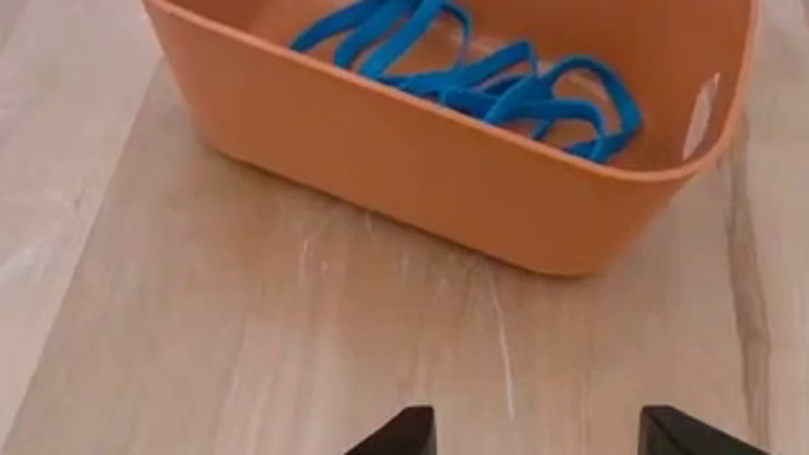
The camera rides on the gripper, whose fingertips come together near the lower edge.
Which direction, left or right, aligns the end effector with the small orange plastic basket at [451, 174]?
left
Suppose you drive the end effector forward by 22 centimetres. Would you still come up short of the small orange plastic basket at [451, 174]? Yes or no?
No
